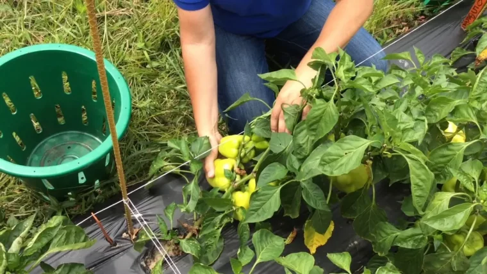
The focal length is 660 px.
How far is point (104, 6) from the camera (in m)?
1.799
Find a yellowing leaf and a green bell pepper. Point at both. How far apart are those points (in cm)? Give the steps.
Yellowing leaf: pixel (316, 236), depth ~ 126.9 cm
Green bell pepper: pixel (221, 173), depth ~ 125.7 cm
Offset in the image plane ~ 21.9 cm
Depth offset = 126.9 - 125.7 = 1.2 cm
Straight-line distance = sqrt(offset in the image plane**2 + depth offset**2) = sqrt(21.9**2 + 1.2**2) = 21.9 cm
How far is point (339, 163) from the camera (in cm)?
99.7
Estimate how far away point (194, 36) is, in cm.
135.6
